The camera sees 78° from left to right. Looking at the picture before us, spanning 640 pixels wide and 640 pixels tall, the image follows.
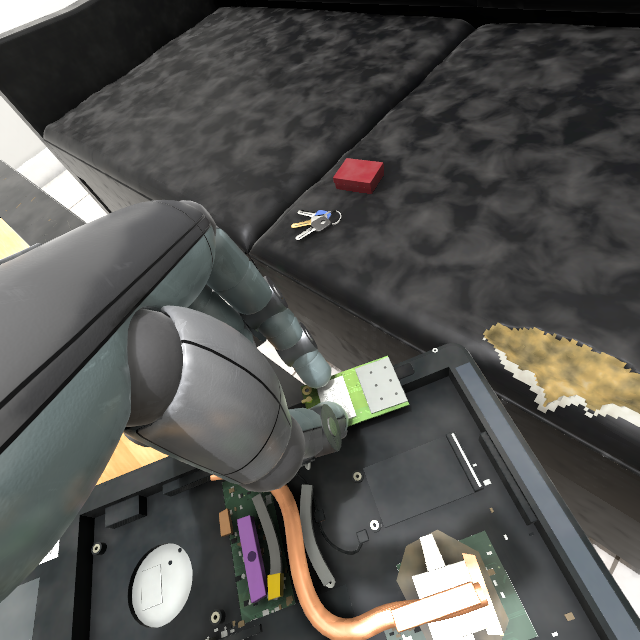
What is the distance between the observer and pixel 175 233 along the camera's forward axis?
11.0cm

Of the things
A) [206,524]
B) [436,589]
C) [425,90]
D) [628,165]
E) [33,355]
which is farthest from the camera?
[425,90]

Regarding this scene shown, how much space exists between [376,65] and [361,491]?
0.77m

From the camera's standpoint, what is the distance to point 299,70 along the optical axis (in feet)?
2.58

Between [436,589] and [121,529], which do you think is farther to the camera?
[121,529]

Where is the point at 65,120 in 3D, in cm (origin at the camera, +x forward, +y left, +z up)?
(95.6, 61.5, 48.2)

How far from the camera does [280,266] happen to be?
53.4 centimetres

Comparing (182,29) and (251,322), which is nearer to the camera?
(251,322)

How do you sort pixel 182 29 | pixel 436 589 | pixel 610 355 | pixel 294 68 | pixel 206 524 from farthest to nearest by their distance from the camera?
pixel 182 29 → pixel 294 68 → pixel 610 355 → pixel 206 524 → pixel 436 589

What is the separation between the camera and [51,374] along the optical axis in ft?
0.20

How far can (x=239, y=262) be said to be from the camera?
0.513ft

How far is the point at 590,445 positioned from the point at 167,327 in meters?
0.38

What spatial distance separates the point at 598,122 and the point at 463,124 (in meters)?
0.17

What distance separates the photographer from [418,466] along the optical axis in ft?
0.63

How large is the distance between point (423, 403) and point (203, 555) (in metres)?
0.14

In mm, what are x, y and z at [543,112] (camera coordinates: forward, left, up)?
(541, -305, 283)

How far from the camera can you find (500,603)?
0.16 m

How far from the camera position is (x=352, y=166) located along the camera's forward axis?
1.804 feet

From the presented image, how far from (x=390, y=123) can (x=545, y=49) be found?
0.881 ft

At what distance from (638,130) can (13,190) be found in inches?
31.09

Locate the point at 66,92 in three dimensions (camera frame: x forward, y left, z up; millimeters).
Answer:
(993, 636, 571)

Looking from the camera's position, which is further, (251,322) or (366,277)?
(366,277)

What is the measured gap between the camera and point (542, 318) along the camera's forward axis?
37.9 centimetres
